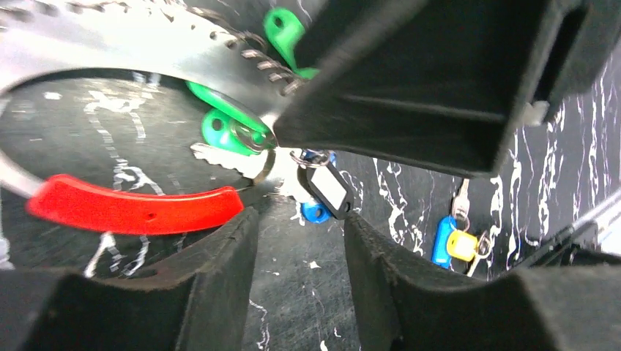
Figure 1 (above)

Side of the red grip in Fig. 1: left.
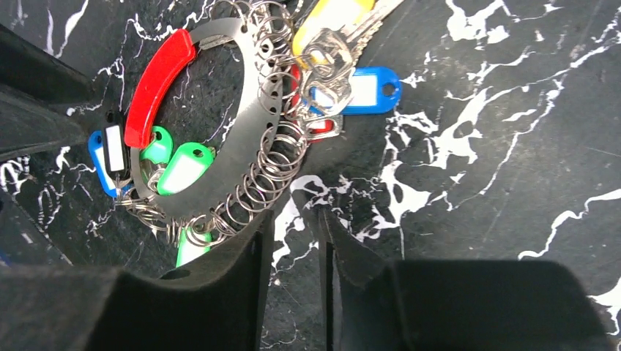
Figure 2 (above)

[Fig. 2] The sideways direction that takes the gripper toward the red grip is left.
